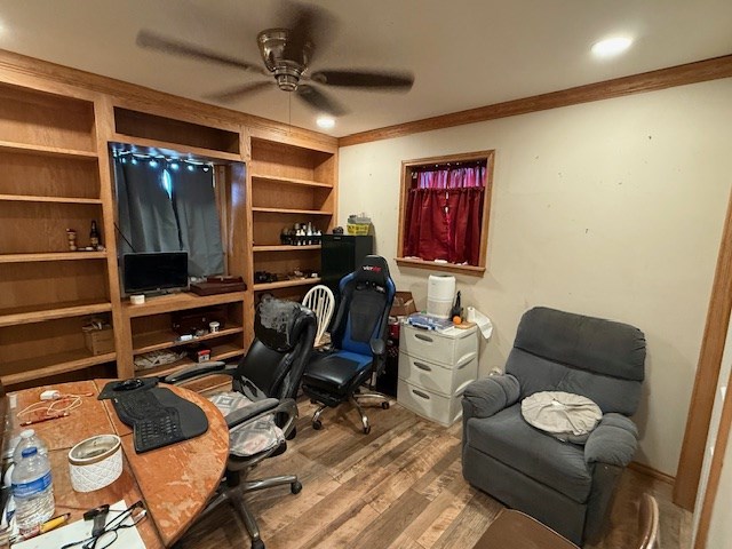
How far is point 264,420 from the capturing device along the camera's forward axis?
5.89 ft

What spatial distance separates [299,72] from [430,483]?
2.59 metres

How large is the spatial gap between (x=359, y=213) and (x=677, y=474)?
329 centimetres

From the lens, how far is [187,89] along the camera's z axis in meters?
2.69

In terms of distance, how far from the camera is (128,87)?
8.47 feet

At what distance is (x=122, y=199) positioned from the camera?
9.61ft

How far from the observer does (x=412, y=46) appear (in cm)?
192

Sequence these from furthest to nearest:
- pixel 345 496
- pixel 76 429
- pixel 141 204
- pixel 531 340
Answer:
1. pixel 141 204
2. pixel 531 340
3. pixel 345 496
4. pixel 76 429

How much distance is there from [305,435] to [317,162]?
123 inches

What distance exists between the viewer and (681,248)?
2.14m

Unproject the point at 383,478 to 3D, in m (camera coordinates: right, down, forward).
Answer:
(0.11, 1.30, 2.23)

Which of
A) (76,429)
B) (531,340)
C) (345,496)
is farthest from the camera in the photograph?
(531,340)

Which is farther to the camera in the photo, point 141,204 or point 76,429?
point 141,204

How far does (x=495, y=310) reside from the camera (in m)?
3.00

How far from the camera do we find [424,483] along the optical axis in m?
2.21

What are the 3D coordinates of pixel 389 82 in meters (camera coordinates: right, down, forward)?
(0.14, -1.18, 2.16)

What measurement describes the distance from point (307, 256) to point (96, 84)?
8.30 feet

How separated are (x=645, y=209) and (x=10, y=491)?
10.6ft

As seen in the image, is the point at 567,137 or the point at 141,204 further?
the point at 141,204

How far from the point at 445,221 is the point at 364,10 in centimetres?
197

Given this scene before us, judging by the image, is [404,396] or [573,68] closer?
[573,68]

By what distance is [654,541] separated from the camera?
0.81 m

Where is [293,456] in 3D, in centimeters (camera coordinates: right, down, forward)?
(-50, 125, 240)
